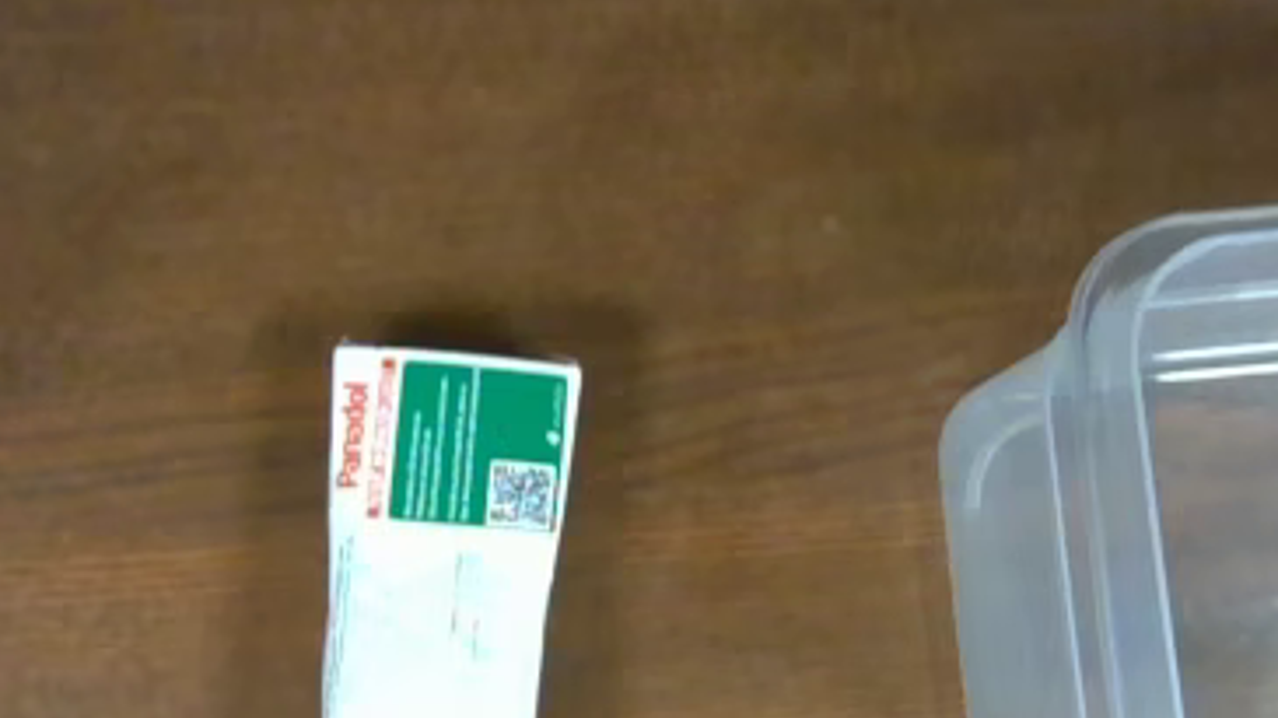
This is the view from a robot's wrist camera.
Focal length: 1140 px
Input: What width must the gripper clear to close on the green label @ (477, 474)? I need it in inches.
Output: 1.3
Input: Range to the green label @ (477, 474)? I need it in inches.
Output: 9.1
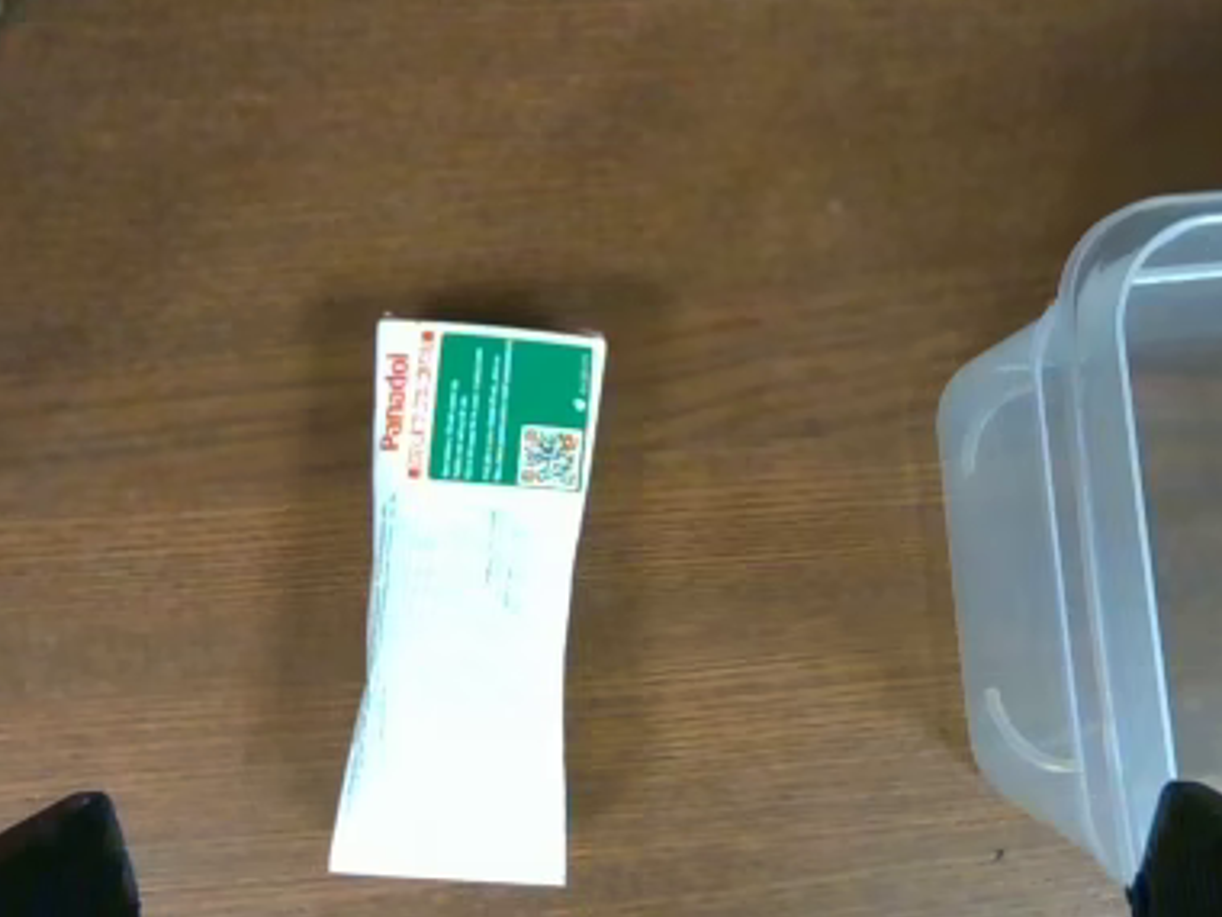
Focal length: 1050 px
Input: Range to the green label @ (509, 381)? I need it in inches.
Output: 9.1
